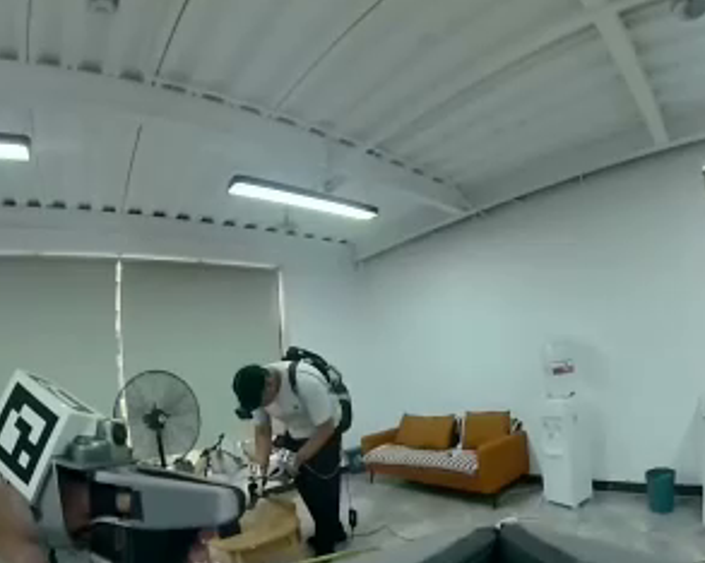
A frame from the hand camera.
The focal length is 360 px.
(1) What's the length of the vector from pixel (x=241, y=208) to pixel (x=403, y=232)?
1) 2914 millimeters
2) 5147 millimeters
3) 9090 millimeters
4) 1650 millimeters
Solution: 4
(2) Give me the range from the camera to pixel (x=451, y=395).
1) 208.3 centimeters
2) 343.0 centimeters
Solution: 2
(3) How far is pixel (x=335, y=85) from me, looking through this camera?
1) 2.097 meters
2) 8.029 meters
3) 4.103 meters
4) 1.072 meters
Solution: 1
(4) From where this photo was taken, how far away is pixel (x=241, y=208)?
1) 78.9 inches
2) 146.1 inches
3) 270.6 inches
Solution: 2
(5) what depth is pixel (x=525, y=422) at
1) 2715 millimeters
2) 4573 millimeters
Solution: 1
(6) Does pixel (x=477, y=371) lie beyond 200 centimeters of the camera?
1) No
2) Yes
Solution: 2
